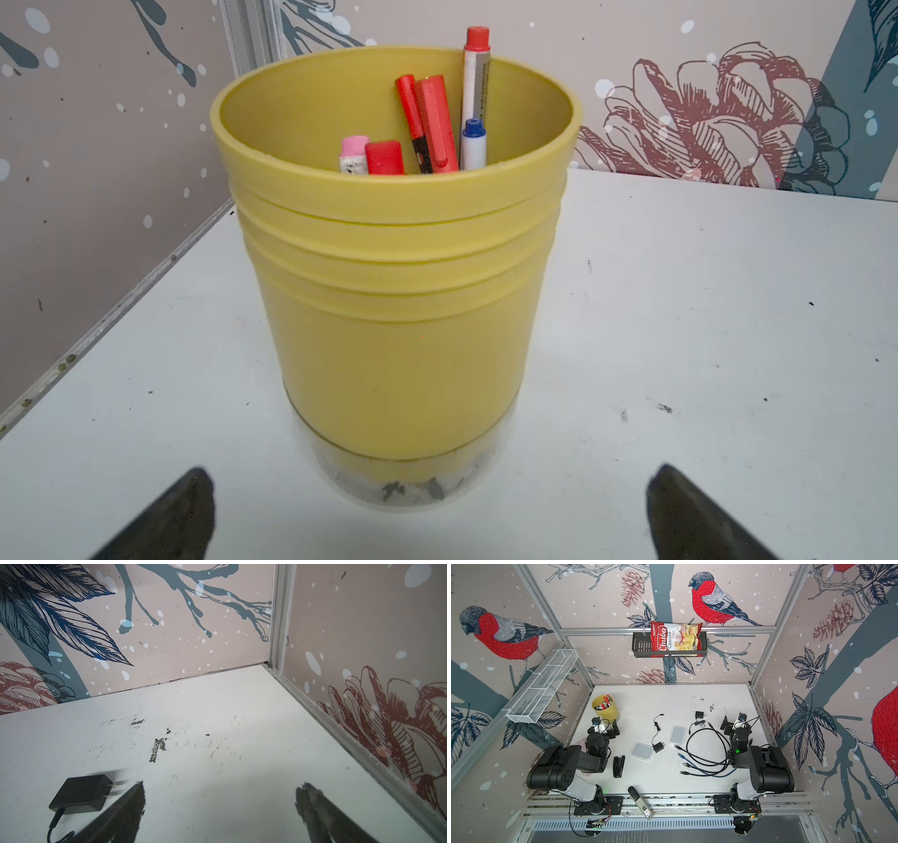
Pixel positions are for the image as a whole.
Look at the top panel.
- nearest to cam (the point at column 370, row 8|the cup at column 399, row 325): the cup at column 399, row 325
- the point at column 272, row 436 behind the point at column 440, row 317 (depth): 9.1 centimetres
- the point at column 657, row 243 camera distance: 35.8 centimetres
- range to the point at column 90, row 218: 30.8 centimetres
